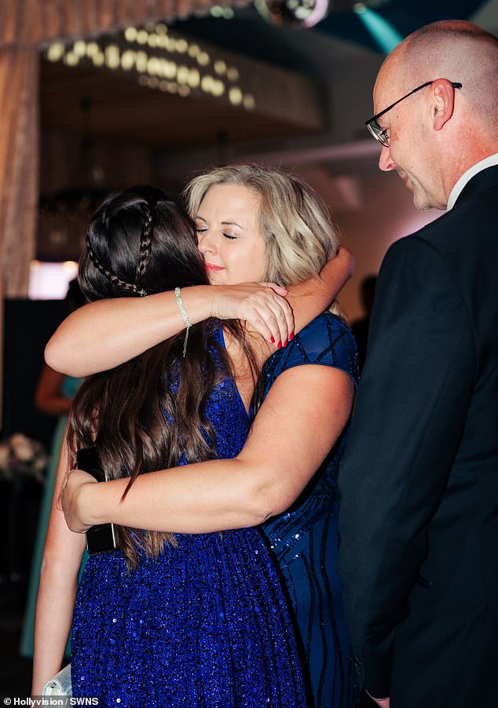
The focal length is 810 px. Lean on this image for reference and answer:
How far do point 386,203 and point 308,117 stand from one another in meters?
2.15

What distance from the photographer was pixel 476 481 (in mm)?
1247

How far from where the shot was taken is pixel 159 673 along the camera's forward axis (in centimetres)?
141

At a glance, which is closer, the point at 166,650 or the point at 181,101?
the point at 166,650

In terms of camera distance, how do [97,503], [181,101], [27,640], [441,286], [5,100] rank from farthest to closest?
[181,101] > [5,100] > [27,640] > [97,503] > [441,286]

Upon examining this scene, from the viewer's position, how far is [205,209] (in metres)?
1.75

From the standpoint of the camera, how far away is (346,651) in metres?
1.63

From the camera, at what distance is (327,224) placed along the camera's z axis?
5.79ft

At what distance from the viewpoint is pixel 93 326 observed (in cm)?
155

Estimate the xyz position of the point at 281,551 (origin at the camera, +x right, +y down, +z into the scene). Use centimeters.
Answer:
(6, 39, 160)

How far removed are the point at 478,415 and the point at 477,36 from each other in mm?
685

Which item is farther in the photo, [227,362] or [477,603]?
[227,362]

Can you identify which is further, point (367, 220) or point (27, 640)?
point (367, 220)

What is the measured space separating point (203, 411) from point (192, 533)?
21cm

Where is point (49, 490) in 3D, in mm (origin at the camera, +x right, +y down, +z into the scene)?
(-1005, 688, 4082)

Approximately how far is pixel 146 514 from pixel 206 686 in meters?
0.32

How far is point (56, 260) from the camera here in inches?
424

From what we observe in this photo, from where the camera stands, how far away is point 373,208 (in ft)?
40.0

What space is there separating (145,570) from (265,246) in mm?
708

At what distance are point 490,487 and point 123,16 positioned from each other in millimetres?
4691

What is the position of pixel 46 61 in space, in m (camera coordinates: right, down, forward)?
(-1.85, -2.68, 7.40)

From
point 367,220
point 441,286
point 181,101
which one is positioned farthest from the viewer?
point 367,220

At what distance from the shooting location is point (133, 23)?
16.8 ft
